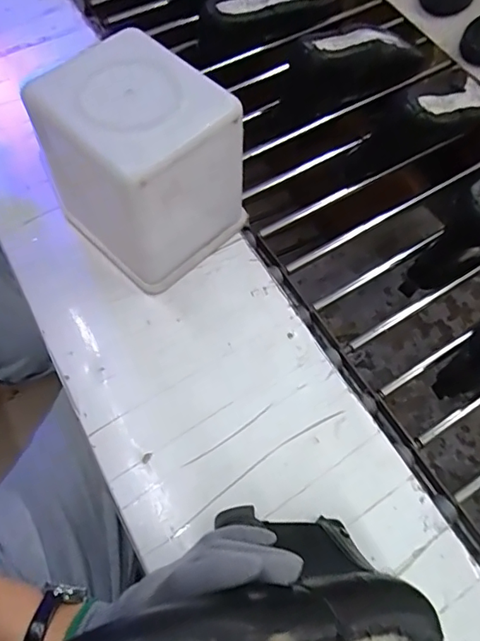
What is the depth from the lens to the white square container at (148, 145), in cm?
46.9
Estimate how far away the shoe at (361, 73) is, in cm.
67.0
